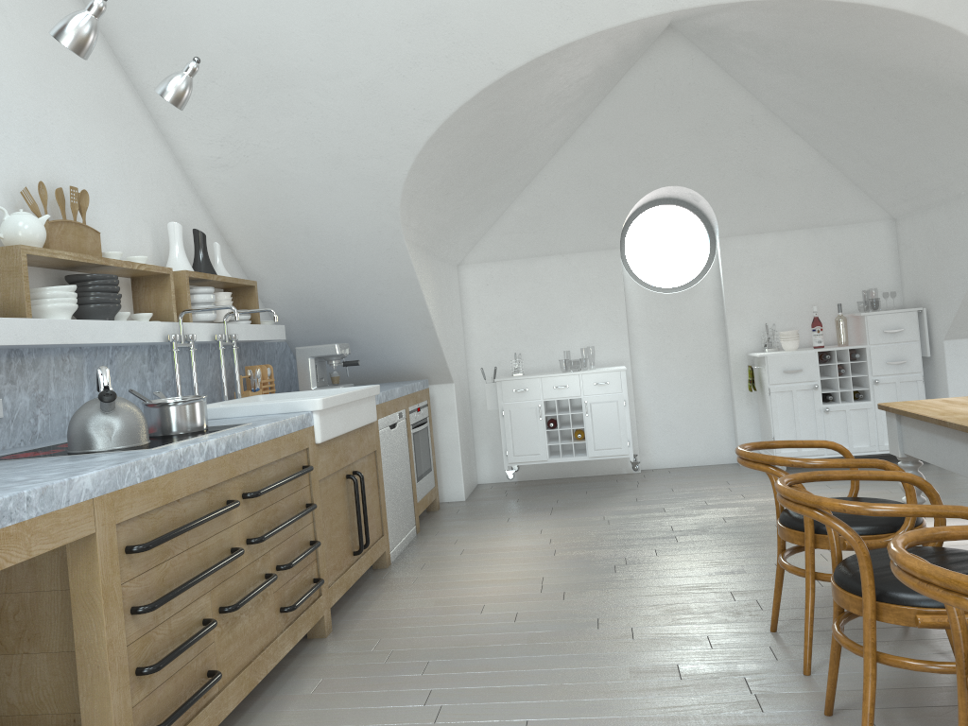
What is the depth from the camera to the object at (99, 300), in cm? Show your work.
Edge pixels: (77, 301), (121, 301)
Physical size across the line of sight ≈ 18.5 cm
Apparent size = 121 - 77 = 44 px
Focal length ≈ 840 px
Depth = focal length × physical size / apparent size = 840 × 18.5 / 44 = 353.2 cm
